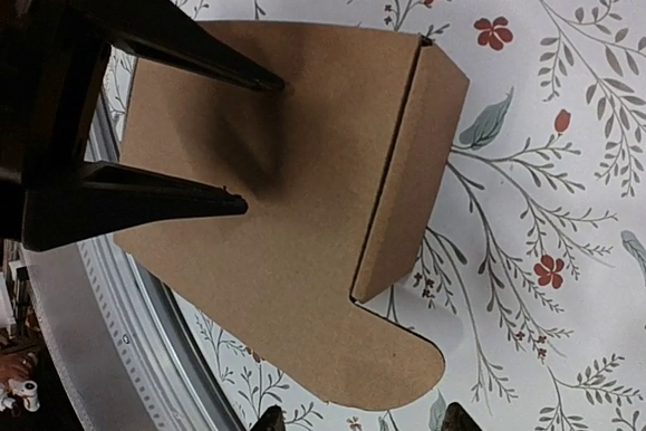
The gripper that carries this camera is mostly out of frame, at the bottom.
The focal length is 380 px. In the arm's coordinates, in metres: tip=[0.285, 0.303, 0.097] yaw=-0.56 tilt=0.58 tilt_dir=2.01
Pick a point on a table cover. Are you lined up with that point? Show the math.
Table cover: pixel (559, 285)
Spot straight below the gripper: (412, 368)
Offset right in the picture ≈ 0.047 m
Offset up in the picture ≈ 0.020 m
Picture right, in the arm's axes = (cos(yaw), sin(yaw)) = (cos(-0.56), sin(-0.56)) = (0.847, -0.531)
Picture up, in the arm's axes = (-sin(yaw), cos(yaw)) = (0.531, 0.847)
Move = offset right × picture right + offset up × picture up = 0.047 × (0.847, -0.531) + 0.020 × (0.531, 0.847) = (0.050, -0.008) m
Goal = tip + move = (0.285, 0.303) + (0.050, -0.008) = (0.335, 0.295) m
Length of the move = √(0.050² + (-0.008)²) = 0.051 m
Lined up (within 0.02 m)? 0.051 ≥ 0.02, so no
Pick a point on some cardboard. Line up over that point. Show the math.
Cardboard: pixel (336, 159)
Spot straight below the gripper: (412, 368)
Offset right in the picture ≈ -0.027 m
Offset up in the picture ≈ 0.071 m
Picture right, in the arm's axes = (cos(yaw), sin(yaw)) = (cos(-0.56), sin(-0.56)) = (0.847, -0.531)
Picture up, in the arm's axes = (-sin(yaw), cos(yaw)) = (0.531, 0.847)
Move = offset right × picture right + offset up × picture up = -0.027 × (0.847, -0.531) + 0.071 × (0.531, 0.847) = (0.015, 0.074) m
Goal = tip + move = (0.285, 0.303) + (0.015, 0.074) = (0.300, 0.377) m
Length of the move = √(0.015² + 0.074²) = 0.076 m
Lined up before moving (within 0.02 m)? 0.076 ≥ 0.02, so no
